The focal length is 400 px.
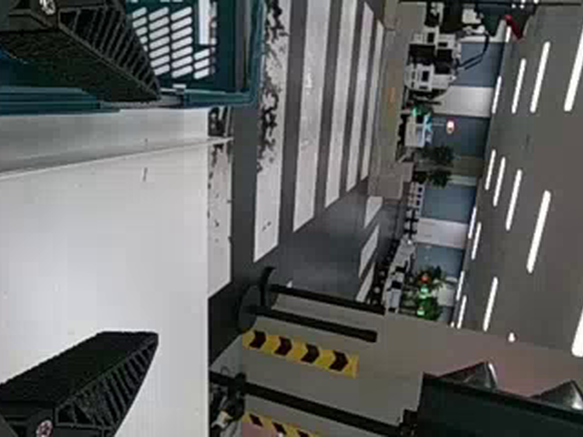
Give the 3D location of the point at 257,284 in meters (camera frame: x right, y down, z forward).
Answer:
(-0.236, 0.475, 2.835)

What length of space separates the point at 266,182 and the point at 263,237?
38.8 cm

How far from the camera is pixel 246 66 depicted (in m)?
0.40

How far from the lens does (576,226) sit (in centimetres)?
429.1

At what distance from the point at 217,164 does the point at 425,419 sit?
153.2 centimetres

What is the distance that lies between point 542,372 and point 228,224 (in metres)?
2.20

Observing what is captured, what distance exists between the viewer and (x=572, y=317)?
3990 millimetres

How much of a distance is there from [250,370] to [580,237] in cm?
381.4

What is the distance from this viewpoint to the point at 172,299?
0.59 meters

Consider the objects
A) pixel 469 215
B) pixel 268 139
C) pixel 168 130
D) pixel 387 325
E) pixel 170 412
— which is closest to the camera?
pixel 168 130

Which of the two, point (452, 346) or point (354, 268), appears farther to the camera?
point (354, 268)

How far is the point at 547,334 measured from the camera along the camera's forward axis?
466.5 cm

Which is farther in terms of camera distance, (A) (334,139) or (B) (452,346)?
(A) (334,139)

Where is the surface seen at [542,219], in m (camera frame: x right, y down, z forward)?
(3.665, 0.014, 5.593)

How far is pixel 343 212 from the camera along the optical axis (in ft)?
16.82

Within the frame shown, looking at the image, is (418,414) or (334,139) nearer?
(418,414)

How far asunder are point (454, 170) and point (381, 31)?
8.82 m

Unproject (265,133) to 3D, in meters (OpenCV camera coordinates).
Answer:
(-0.168, -0.549, 2.569)

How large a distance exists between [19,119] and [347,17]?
160.64 inches

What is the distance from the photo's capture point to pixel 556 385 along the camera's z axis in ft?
7.72

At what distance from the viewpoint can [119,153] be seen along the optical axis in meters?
0.43

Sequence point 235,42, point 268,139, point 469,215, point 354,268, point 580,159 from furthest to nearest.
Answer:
point 469,215
point 354,268
point 580,159
point 268,139
point 235,42

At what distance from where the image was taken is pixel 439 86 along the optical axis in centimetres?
900.4
